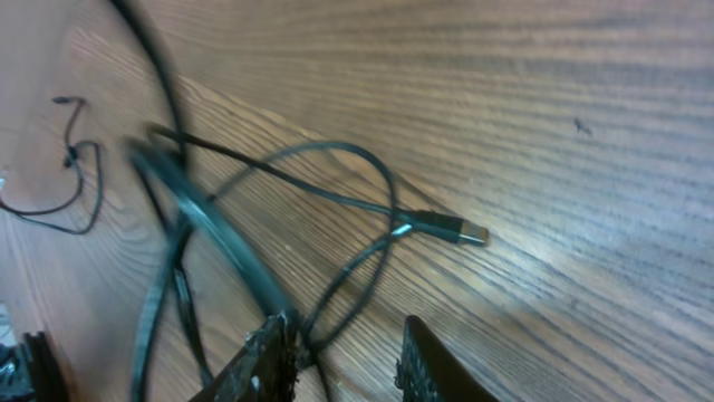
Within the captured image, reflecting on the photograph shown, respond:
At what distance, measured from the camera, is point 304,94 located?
0.959 feet

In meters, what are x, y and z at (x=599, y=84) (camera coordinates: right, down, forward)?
(0.124, -0.058, 0.181)

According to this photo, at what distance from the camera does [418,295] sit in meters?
0.208

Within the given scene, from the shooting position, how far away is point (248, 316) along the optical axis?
0.274 m

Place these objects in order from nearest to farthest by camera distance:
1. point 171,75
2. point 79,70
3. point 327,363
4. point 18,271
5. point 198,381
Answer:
point 327,363
point 198,381
point 171,75
point 18,271
point 79,70

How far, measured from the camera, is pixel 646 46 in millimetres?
174

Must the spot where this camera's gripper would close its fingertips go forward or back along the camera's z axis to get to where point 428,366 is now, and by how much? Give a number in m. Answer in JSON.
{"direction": "back", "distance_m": 0.028}

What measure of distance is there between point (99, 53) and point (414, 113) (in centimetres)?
56.6

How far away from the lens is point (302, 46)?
30.6 cm

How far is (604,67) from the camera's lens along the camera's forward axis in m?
0.182

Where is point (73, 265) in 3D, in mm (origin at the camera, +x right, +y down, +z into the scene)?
(-353, 83, 451)

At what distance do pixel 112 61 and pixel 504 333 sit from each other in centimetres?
60.8

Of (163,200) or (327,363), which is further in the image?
(163,200)

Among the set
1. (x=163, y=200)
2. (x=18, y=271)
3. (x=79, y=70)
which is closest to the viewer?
(x=163, y=200)

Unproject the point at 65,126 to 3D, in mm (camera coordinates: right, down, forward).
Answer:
(-456, -115, 566)

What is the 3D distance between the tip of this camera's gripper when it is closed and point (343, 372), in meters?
0.147

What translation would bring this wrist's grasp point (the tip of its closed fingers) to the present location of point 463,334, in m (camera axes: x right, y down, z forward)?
(0.058, 0.037, 0.096)

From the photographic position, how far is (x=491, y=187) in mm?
199

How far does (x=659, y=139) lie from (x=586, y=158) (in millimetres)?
29

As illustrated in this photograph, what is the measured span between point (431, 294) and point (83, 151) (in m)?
0.539

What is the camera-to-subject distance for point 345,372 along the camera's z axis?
22.2 centimetres

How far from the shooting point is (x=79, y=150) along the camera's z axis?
1.687ft

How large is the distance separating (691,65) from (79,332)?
1.854 feet

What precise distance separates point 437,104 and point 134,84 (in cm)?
42.1

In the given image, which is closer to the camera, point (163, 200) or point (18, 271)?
point (163, 200)

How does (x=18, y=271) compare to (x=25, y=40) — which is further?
(x=25, y=40)

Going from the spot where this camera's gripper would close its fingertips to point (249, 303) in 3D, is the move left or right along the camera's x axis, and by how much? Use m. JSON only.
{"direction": "left", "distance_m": 0.080}
